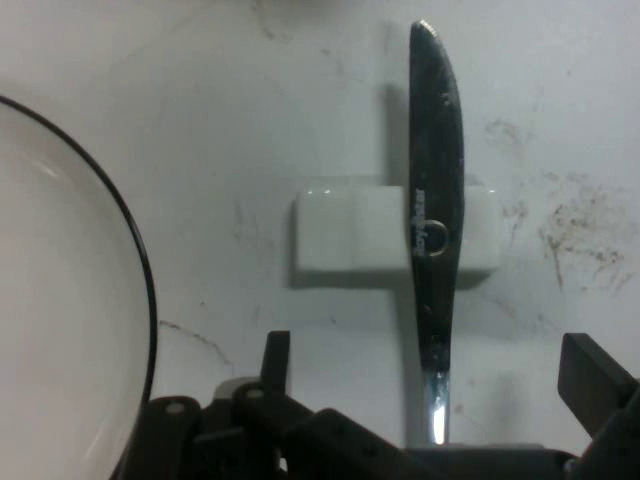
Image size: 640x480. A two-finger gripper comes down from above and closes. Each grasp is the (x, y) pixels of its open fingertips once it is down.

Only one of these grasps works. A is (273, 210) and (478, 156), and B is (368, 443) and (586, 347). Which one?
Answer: A

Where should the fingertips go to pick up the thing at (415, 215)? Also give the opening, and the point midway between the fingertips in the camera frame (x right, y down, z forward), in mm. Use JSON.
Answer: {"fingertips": [[274, 252], [508, 175]], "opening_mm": 88, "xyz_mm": [25, -9, 218]}

